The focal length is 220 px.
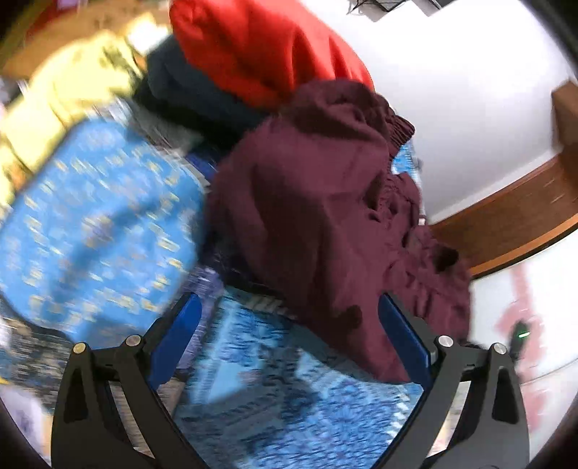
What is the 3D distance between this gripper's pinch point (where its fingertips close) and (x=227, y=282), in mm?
75

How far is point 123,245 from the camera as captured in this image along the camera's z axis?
0.465ft

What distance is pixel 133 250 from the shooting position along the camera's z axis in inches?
5.80

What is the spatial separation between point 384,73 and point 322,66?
4.505 ft

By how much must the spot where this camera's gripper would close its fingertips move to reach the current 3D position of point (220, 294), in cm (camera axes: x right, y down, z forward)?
(-5.9, 1.8, 4.7)

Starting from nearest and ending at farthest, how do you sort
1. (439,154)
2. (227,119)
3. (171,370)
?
(171,370) < (227,119) < (439,154)

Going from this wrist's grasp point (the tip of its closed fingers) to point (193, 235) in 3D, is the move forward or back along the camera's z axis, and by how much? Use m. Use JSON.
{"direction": "forward", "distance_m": 0.060}

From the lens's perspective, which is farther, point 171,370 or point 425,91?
point 425,91

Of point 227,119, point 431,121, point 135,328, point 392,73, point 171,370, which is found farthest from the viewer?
point 431,121

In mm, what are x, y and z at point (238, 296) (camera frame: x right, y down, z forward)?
(-45, 55, 183)

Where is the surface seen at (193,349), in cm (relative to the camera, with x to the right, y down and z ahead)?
(-7.7, 9.2, 14.7)

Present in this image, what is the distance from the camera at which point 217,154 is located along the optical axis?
0.738 ft

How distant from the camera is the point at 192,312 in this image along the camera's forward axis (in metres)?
0.096

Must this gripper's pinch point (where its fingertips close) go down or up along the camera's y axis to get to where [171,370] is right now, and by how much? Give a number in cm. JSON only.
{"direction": "down", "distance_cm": 2.0}

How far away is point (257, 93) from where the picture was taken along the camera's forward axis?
15.5cm

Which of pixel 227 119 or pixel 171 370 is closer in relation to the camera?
pixel 171 370

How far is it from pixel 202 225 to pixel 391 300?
17.2cm

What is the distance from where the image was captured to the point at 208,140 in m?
0.228

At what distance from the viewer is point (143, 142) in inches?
6.34

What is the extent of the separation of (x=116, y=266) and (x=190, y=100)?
163 millimetres

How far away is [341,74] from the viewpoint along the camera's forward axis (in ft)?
0.511

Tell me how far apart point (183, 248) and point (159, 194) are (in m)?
0.052

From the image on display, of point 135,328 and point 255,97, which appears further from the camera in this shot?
point 255,97

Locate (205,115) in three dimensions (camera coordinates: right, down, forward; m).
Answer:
(-0.087, -0.119, 0.193)

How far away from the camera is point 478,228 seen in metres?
1.505

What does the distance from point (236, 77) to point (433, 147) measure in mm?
1793

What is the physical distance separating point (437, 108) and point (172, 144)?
1660 mm
